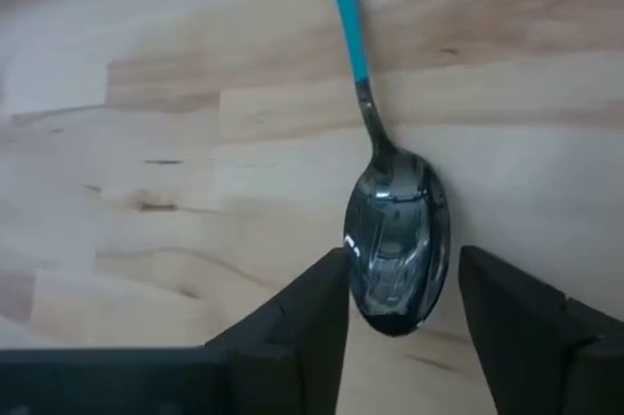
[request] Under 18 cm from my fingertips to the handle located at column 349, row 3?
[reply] yes
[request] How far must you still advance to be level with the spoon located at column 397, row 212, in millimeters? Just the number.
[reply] 6
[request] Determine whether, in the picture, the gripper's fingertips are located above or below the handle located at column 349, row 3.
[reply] below
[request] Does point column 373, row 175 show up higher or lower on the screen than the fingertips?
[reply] higher
